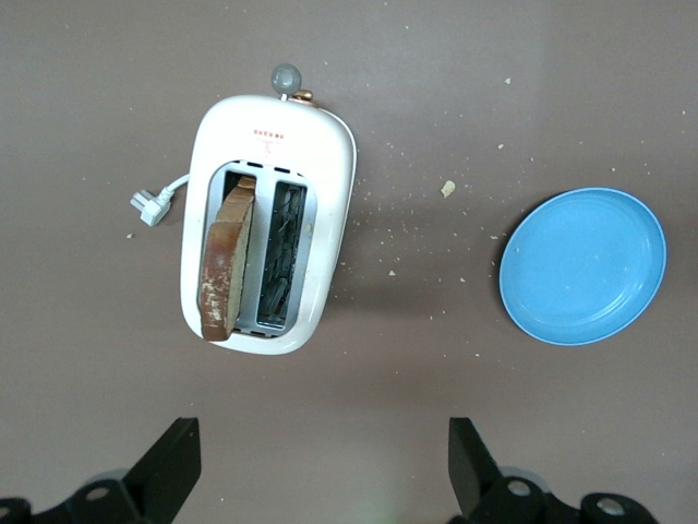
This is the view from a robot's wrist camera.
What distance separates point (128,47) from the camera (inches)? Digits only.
17.9
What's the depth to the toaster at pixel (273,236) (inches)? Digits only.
14.5
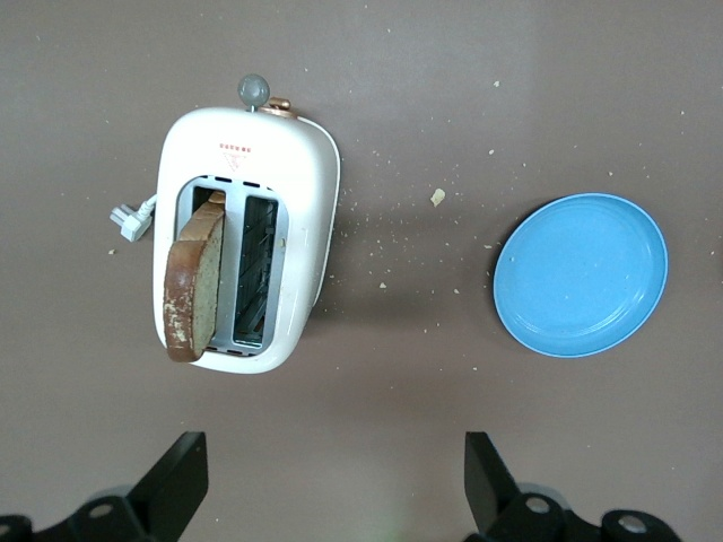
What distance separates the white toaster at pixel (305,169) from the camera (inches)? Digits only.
13.1
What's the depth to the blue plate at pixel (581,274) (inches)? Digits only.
20.4
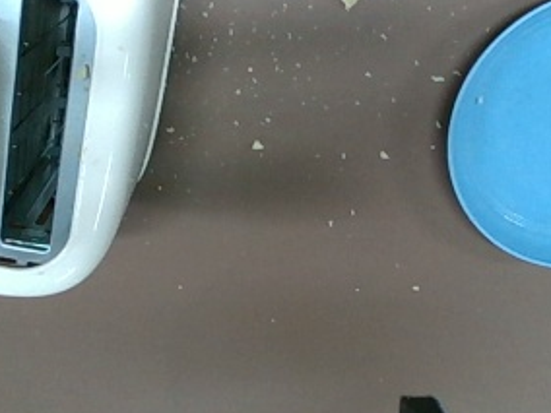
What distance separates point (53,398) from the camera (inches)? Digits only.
23.9
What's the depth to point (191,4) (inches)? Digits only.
19.2
